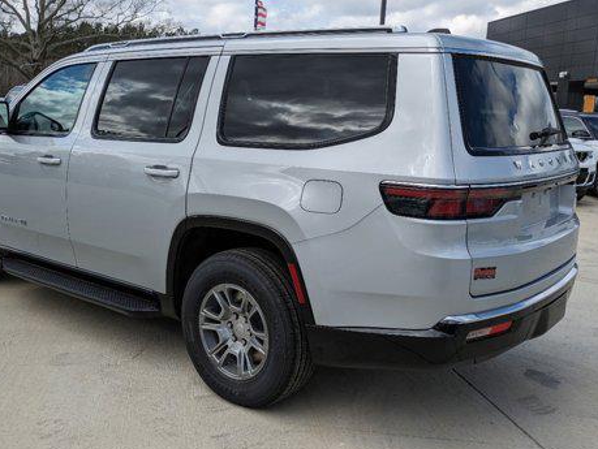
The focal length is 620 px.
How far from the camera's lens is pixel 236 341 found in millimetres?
3130

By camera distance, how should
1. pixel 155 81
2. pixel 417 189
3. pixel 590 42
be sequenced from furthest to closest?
pixel 590 42 > pixel 155 81 > pixel 417 189

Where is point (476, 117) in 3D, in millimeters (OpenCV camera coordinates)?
(761, -460, 2675)

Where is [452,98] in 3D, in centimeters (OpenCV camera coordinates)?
(64, -53, 259)

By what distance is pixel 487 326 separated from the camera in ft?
8.67

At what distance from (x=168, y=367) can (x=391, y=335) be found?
5.12 feet

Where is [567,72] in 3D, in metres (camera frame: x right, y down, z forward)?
(19.02, -10.83, 44.25)

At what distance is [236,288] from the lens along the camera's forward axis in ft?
9.94

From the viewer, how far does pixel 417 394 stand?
3.44 meters

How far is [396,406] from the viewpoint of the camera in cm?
330

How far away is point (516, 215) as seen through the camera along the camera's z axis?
2.73 meters

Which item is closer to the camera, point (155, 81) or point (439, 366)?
point (439, 366)

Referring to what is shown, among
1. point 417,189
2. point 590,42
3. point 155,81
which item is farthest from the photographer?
point 590,42

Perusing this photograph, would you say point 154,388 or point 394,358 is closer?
point 394,358

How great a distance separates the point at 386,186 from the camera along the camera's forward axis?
251 cm

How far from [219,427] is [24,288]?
8.82 ft

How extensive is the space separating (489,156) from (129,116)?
2051 millimetres

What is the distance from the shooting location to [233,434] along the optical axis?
2935 mm

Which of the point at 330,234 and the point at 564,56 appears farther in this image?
the point at 564,56

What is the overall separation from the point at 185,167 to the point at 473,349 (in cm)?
163

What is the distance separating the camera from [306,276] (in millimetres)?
2733

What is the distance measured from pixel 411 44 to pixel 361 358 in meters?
1.38

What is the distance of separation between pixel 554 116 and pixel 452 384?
1614mm
